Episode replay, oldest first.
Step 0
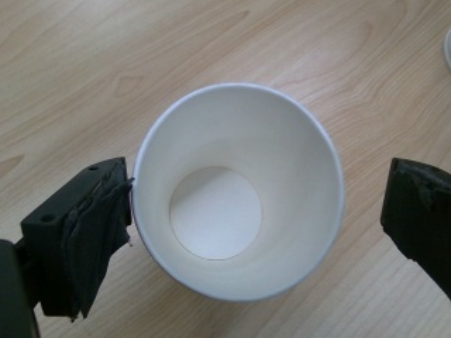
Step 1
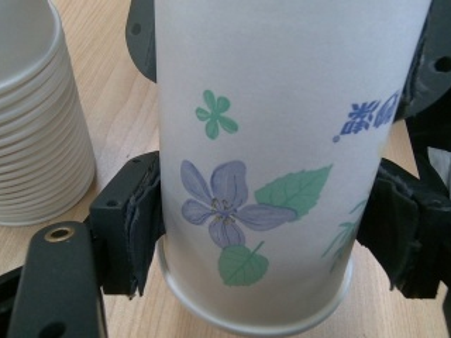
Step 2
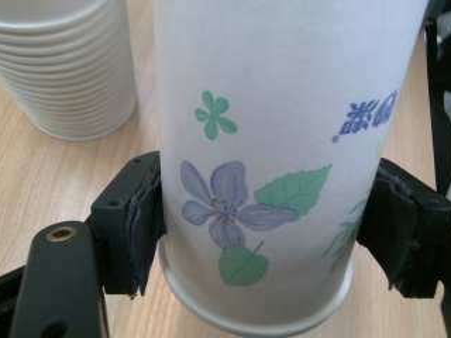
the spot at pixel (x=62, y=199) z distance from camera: 18.2 centimetres.
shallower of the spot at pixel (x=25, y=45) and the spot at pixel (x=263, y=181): The spot at pixel (x=263, y=181).
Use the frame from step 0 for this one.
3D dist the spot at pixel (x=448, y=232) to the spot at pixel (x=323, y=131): 4.3 centimetres.
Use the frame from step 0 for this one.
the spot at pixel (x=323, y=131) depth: 9.7 centimetres.
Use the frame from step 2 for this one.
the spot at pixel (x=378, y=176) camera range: 8.5 centimetres.
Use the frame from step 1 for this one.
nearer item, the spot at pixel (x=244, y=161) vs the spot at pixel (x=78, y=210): The spot at pixel (x=244, y=161).
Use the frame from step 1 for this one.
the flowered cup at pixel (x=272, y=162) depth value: 6.1 centimetres.
